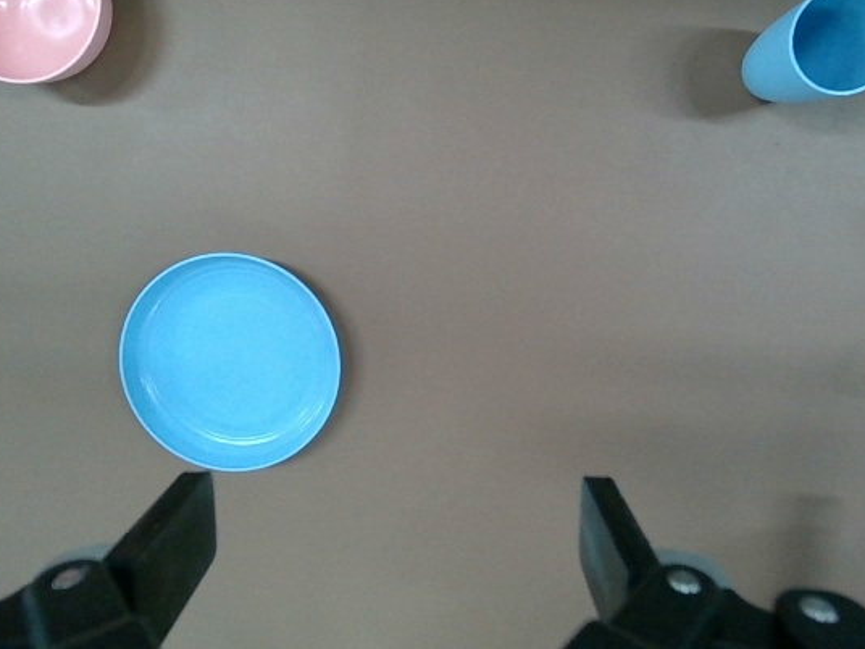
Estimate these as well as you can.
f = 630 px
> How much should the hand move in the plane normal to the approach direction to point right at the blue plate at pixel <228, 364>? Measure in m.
left by 0.183, down by 0.079
